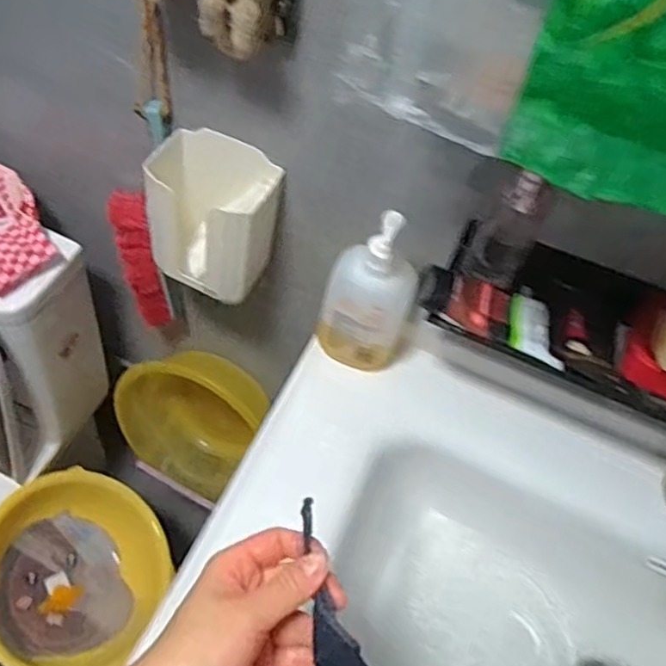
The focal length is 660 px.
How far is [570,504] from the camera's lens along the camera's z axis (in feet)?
2.553

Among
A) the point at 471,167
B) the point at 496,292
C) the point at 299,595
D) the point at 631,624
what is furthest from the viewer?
the point at 631,624

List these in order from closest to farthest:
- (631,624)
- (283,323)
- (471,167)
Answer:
(471,167)
(631,624)
(283,323)

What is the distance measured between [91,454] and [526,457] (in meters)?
0.856

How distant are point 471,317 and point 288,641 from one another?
31.8cm

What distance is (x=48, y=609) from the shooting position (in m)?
1.017

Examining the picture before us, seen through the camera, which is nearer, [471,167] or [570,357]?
[570,357]

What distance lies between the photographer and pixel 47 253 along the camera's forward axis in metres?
0.791

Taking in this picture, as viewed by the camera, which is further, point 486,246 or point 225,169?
point 225,169

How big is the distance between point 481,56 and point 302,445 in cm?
43.8

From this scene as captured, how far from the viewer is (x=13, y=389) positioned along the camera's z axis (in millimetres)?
881

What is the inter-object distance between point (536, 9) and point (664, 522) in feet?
1.869

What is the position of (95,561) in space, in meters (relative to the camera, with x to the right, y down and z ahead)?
(-0.384, 0.363, 1.075)

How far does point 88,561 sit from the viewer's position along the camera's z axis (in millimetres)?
1077

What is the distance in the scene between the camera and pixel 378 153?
0.681m

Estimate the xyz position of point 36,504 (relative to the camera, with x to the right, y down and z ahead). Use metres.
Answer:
(-0.468, 0.269, 1.030)

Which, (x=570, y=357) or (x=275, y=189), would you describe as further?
(x=275, y=189)

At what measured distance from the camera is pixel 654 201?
387mm

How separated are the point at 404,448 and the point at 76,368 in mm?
544

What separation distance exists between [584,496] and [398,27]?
574 millimetres

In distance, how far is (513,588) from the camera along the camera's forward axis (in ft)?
2.611

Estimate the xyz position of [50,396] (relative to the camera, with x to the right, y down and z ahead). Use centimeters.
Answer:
(-42.9, 9.6, 97.6)

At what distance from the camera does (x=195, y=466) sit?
117.9cm
